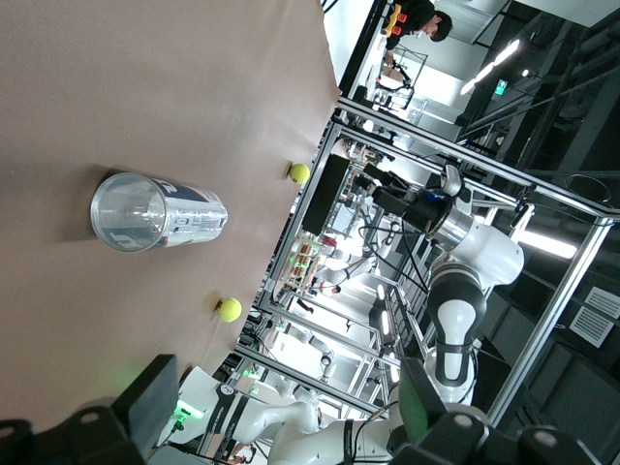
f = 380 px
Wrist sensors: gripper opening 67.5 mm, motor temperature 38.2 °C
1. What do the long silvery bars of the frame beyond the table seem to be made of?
They seem to be made of metal.
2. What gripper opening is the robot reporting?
The reported gripper opening is 67.5 mm.
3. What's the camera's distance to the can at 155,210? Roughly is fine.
36 centimeters
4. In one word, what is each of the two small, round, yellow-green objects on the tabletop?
Ball
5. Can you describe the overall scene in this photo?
The view is tilted, showing a plain brownish tabletop with a clear cylindrical container and two small yellow-green items on it. Beyond the table are white robot arms, a silvery frame and a busy workspace with bright ceiling lights. A person in dark clothing is visible in the background.
